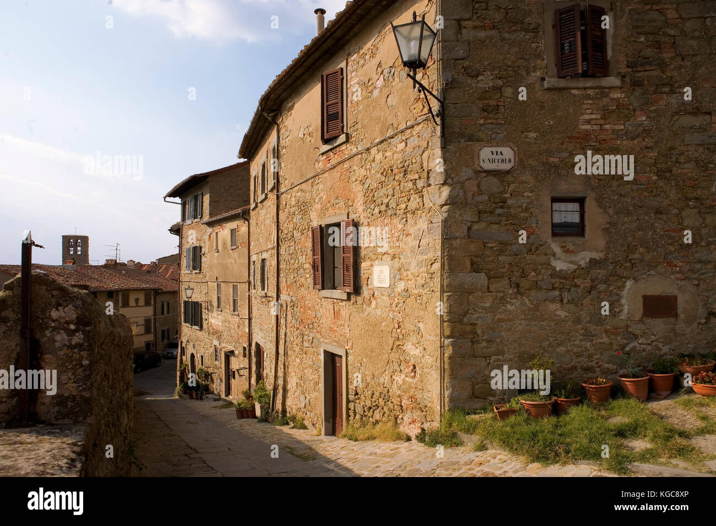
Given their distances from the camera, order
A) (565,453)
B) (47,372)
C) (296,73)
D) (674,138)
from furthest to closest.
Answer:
(296,73), (674,138), (565,453), (47,372)

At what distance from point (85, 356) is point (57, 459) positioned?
3.46ft

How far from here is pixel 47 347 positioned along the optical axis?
3.95m

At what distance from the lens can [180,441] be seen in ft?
31.1

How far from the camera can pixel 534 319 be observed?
674 centimetres

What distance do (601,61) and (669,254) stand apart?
2.89 metres

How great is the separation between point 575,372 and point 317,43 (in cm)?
770

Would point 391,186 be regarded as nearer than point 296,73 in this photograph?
Yes

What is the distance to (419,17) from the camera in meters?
7.32

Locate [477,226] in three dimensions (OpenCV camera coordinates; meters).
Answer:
(1.70, -0.51, 6.78)

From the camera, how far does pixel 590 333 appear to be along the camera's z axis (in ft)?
22.0

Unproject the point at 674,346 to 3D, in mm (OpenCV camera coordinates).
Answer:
(4448, 1171, 6676)

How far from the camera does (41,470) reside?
2.98 meters

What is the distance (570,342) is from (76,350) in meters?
6.01

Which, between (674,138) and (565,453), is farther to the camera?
(674,138)

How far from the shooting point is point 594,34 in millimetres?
6715

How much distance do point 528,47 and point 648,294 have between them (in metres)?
3.90

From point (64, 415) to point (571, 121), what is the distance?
275 inches

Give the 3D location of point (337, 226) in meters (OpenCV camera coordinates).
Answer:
(-0.42, -0.75, 9.73)

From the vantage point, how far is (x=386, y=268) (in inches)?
317

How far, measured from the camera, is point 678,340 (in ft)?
21.9

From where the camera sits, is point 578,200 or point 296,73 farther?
point 296,73

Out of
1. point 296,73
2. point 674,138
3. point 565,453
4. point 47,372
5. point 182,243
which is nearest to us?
point 47,372
